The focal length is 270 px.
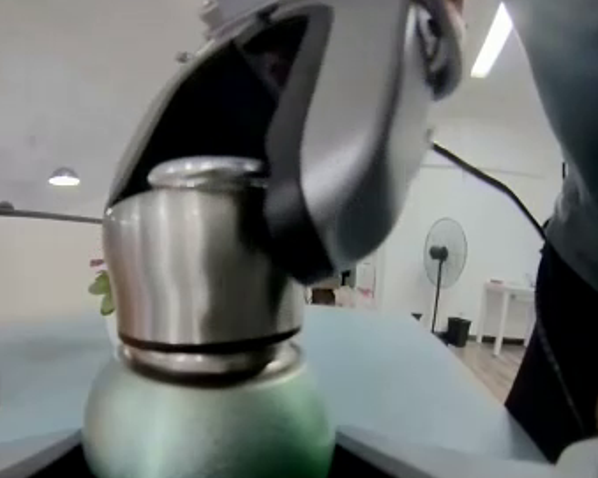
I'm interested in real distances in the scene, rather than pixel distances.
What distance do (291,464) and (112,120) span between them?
196.70 inches

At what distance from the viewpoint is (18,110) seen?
2.408 m

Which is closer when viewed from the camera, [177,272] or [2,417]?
[177,272]

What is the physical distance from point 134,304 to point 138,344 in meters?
0.012

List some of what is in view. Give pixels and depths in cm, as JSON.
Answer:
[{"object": "travel cup", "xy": [205, 443], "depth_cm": 4.9}]

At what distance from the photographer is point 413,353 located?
1.324 feet

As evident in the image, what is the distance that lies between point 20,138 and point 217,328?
18.218 feet

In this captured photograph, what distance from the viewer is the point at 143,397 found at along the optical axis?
0.167ft

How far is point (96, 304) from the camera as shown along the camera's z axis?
1.913 feet

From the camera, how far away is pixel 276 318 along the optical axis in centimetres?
6.9

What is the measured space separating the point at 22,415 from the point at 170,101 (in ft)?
0.831

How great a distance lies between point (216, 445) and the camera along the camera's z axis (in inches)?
1.95

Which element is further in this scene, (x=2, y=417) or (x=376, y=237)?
(x=2, y=417)

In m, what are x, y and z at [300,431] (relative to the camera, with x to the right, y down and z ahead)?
(0.004, 0.052, 0.063)

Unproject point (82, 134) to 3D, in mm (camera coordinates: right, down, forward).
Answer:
(-3450, -2045, 3530)

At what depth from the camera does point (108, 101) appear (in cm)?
318.4

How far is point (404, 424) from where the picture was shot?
0.200m

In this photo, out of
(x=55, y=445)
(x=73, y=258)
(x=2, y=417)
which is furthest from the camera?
(x=73, y=258)
